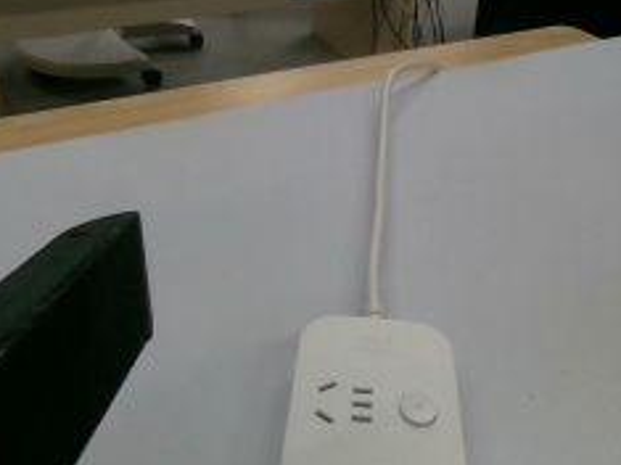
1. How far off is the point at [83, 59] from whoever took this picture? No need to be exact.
1738mm.
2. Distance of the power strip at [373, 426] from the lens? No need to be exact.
220mm.
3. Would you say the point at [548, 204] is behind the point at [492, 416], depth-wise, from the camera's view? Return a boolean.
True
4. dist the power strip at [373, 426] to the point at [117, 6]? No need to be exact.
1376mm.
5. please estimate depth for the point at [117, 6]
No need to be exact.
1355mm.
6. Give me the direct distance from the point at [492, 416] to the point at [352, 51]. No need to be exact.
1749mm.
